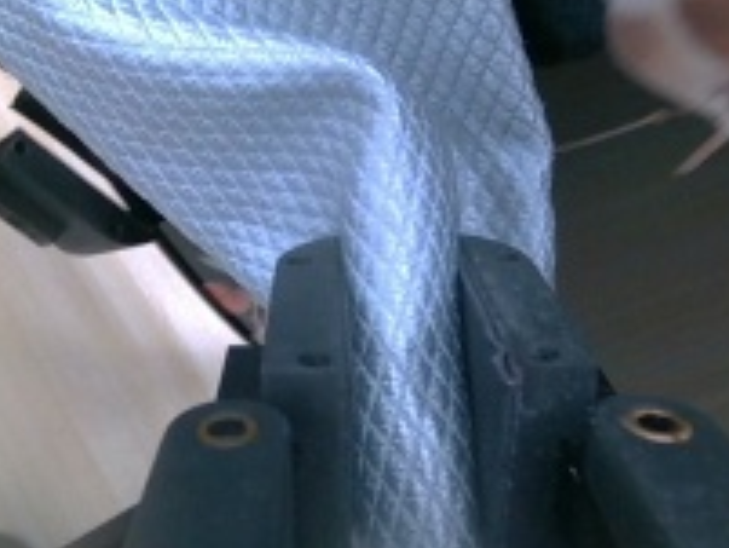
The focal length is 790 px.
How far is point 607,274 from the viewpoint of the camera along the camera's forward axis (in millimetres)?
153

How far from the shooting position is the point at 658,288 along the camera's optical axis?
0.502 ft

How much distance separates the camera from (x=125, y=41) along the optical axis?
0.091 metres

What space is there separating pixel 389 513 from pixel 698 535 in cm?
3.2

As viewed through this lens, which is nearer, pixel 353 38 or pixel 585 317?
pixel 353 38

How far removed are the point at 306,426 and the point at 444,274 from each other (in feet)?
0.083

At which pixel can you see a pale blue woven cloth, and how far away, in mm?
(288, 23), 96 mm

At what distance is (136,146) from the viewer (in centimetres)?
9.9

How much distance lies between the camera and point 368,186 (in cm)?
9.0

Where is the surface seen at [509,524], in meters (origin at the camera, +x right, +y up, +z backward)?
(0.013, -0.023, -0.072)

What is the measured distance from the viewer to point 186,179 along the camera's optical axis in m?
0.099

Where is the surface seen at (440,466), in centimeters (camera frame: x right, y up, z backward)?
(0.7, -1.9, -7.8)

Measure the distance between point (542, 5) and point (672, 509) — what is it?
62 mm

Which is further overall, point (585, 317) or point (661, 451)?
point (585, 317)

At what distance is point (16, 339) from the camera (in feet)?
0.807

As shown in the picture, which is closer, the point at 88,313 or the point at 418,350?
the point at 418,350

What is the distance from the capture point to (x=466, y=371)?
83 mm

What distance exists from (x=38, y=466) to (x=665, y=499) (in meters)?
0.218
